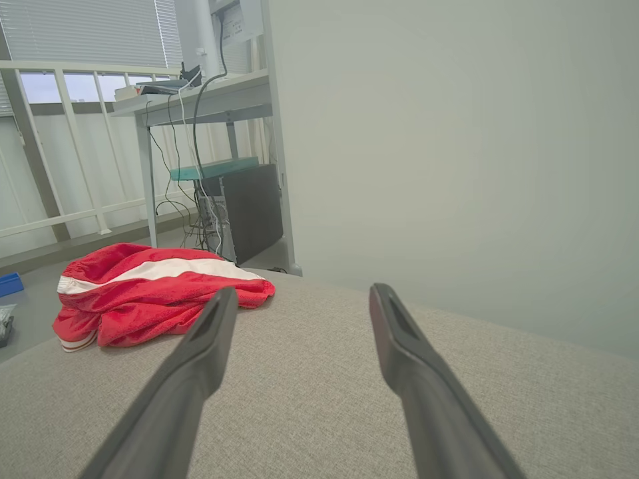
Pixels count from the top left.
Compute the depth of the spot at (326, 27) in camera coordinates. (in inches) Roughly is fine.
Roughly 27 in.
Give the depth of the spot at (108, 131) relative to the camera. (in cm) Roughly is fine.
Roughly 212 cm.
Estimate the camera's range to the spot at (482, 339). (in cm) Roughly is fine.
Roughly 35 cm.
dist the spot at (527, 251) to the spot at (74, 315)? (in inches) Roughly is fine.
Roughly 27 in.
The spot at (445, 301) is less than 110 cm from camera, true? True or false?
True.
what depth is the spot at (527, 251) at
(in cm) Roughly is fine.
Roughly 58 cm.
